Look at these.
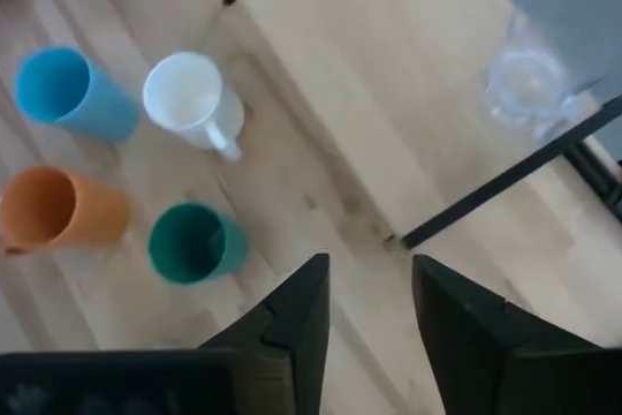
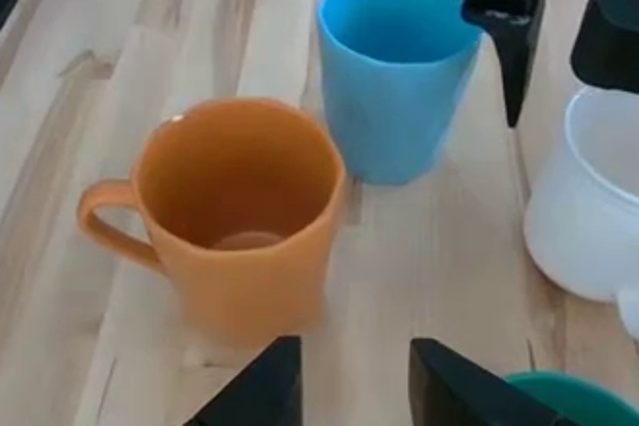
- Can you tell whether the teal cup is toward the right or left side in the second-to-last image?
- Left
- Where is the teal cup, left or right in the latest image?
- Right
